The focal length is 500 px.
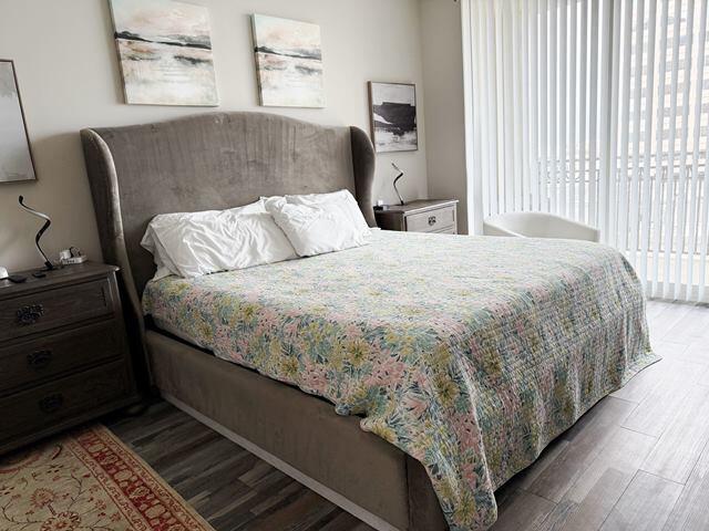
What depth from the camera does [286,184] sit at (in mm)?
3439

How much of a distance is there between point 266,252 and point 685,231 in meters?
2.97

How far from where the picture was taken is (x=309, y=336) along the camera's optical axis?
5.66 ft

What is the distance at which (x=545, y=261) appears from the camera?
7.50ft

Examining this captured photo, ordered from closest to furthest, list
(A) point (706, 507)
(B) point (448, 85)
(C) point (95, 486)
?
1. (A) point (706, 507)
2. (C) point (95, 486)
3. (B) point (448, 85)

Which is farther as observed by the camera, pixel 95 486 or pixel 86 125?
pixel 86 125

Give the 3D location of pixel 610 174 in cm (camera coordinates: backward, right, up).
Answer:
(-379, 194, 69)

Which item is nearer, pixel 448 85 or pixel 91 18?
pixel 91 18

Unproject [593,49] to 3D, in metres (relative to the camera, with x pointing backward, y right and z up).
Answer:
(-3.71, 1.77, 1.60)

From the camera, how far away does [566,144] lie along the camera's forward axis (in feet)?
13.0

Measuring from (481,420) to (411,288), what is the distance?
25.3 inches

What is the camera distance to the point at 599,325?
2170mm

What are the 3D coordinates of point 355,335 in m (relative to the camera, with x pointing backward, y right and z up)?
(-1.61, 0.00, -0.23)

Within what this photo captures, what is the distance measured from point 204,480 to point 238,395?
1.14 feet

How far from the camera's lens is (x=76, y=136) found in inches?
104

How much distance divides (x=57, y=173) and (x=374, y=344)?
2.03 metres

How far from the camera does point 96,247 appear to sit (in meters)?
2.74

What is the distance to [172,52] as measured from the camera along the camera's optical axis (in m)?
2.90

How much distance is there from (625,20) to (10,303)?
4109 millimetres

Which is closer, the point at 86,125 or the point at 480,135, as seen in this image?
the point at 86,125

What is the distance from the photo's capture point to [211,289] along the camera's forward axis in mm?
2305

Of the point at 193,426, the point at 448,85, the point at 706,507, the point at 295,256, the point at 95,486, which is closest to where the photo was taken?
the point at 706,507

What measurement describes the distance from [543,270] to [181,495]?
1710 mm
